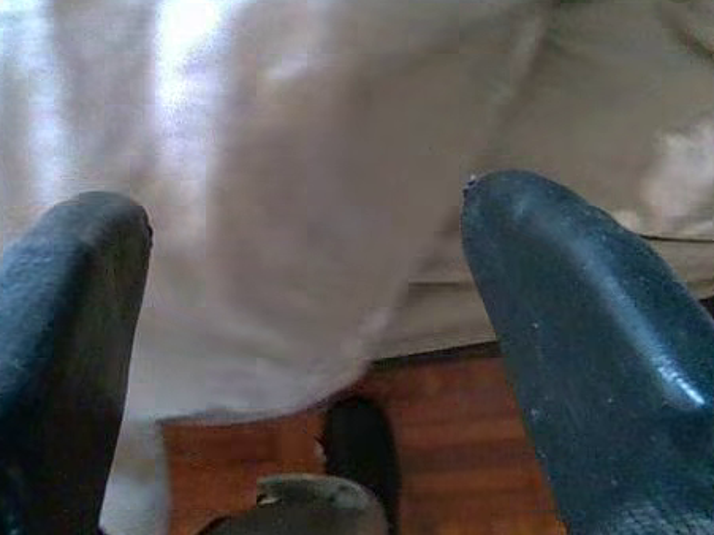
* **the point at <673, 146> depth value:** 22.9 centimetres
* **z offset the point at <646, 103> from the point at <45, 190>:** 10.6 centimetres
* **the point at <638, 478> depth (from camera):** 6.3 centimetres
* **the point at <133, 113> z distance from camera:** 12.1 centimetres
* **depth to the point at <265, 127>:** 12.9 centimetres
